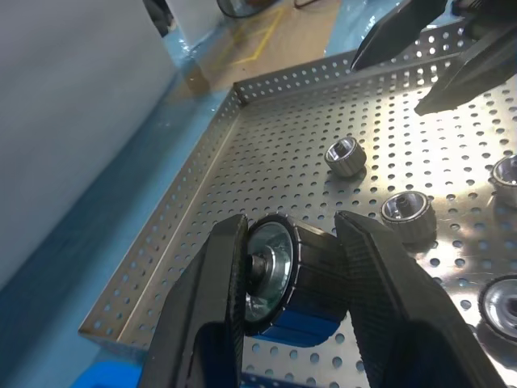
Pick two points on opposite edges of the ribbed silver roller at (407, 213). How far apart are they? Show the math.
Physical size: about 3.7 cm
Opposite edges: (399, 193), (419, 242)
Apparent size = sqrt((419 - 399)^2 + (242 - 193)^2) = 53 px
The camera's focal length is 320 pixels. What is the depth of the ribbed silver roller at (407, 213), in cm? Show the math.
Distance = focal length * physical size / apparent size = 320 * 3.7 / 53 = 22.3 cm
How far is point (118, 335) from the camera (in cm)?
27.6
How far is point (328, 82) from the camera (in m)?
0.43
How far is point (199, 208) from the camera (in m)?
0.36
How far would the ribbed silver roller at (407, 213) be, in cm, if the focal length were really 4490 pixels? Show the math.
Distance = focal length * physical size / apparent size = 4490 * 3.7 / 53 = 313.5 cm
